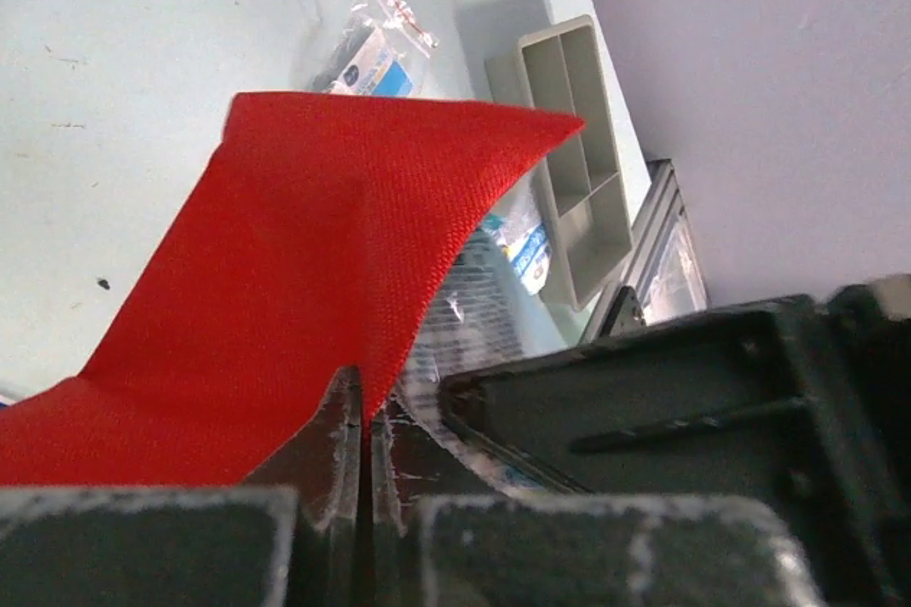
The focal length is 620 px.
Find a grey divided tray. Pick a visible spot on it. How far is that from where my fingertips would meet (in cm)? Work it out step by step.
Where the fingertips would meet: at (369, 383), depth ≈ 14.9 cm
Grey divided tray: at (544, 75), depth ≈ 53.8 cm
Forward = object depth - fingertip depth = 53.8 - 14.9 = 38.9 cm
Right of the fingertips ≈ 14.7 cm
Down from the fingertips ≈ -21.7 cm
Straight-line distance = √(forward² + right² + down²) = √(38.9² + 14.7² + (-21.7)²) = 46.9 cm
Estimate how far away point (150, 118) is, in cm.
29.9
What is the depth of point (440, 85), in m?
0.460
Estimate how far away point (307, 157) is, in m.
0.154
